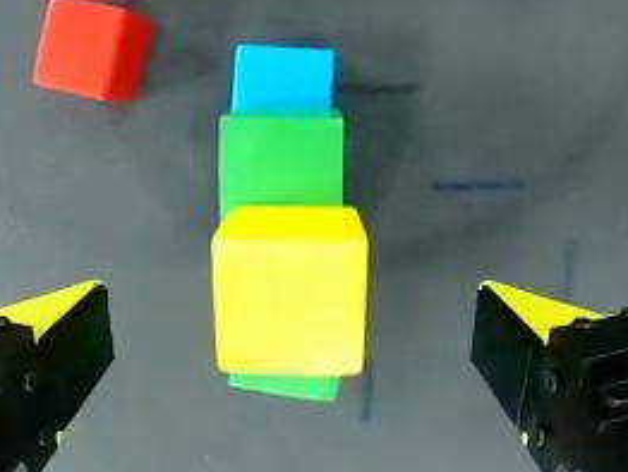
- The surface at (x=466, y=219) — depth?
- Looking through the camera, the surface at (x=466, y=219) is about 18.5cm away.
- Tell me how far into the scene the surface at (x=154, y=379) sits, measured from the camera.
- The distance from the camera to the surface at (x=154, y=379) is 20.5cm.
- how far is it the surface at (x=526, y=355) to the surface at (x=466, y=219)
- The distance of the surface at (x=526, y=355) from the surface at (x=466, y=219) is about 10.7cm.
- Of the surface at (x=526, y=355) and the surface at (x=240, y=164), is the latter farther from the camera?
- Yes.
